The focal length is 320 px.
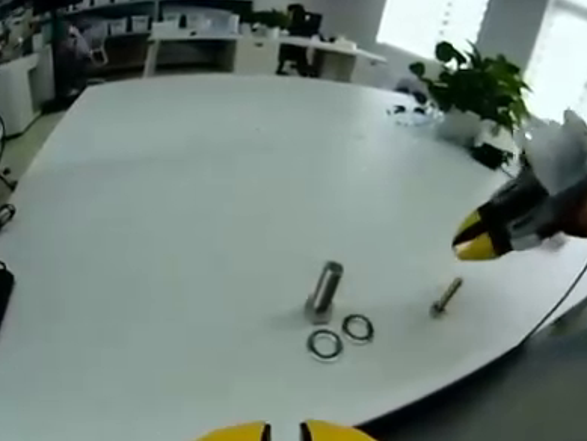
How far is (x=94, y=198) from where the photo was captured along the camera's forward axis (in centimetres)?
41.8

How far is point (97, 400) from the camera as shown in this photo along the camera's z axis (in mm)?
203

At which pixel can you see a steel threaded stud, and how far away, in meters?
(326,284), 0.292 meters

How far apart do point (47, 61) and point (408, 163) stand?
3877mm

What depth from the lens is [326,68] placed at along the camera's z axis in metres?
3.264

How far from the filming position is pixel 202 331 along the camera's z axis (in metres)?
0.282

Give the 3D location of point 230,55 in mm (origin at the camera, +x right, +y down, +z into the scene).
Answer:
(-600, -1696, 2882)

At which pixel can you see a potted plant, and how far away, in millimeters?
[479, 91], 824 millimeters

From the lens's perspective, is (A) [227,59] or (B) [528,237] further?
(A) [227,59]

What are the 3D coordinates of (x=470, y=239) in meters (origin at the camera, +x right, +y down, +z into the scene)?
(0.203, 0.014, 0.329)

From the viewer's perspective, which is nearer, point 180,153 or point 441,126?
point 180,153

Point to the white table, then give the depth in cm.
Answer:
(169, 201), 43.4 cm

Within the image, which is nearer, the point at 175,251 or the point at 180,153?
the point at 175,251

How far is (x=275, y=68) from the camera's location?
282.8cm

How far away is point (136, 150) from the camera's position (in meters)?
0.548

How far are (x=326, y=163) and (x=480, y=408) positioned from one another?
481 mm

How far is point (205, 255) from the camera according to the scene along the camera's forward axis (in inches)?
14.24

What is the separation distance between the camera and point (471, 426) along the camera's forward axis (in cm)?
24.3

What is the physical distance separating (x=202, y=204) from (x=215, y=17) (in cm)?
305.4

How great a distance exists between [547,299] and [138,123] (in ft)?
2.974
